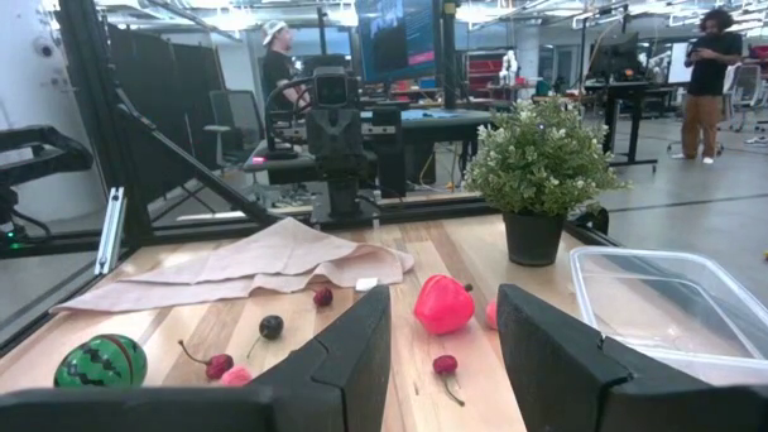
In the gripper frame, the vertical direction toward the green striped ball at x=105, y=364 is down.
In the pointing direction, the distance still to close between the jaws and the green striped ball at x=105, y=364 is 6.5 in.
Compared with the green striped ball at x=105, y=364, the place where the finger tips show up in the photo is higher.
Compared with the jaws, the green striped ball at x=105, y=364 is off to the left.
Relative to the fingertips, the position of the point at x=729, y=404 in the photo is lower.
